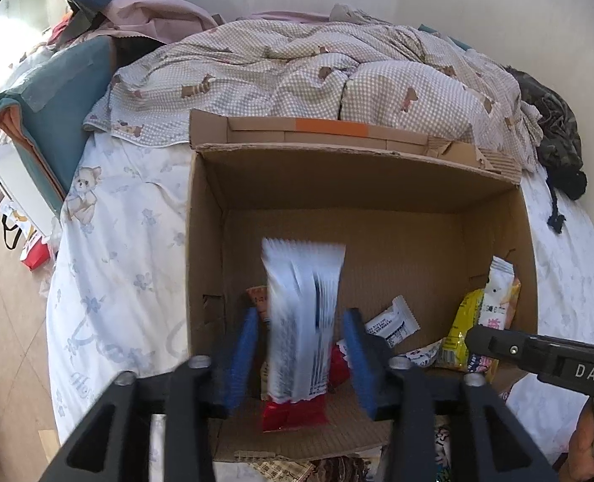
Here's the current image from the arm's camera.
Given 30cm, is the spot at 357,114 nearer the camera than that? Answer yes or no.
No.
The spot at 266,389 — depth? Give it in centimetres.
About 18.8cm.
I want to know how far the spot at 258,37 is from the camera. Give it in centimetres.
About 43.2cm.
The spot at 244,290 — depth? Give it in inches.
About 8.6in.
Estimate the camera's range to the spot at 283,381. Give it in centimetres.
About 11.7cm.
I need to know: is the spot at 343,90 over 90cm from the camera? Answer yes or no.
No.
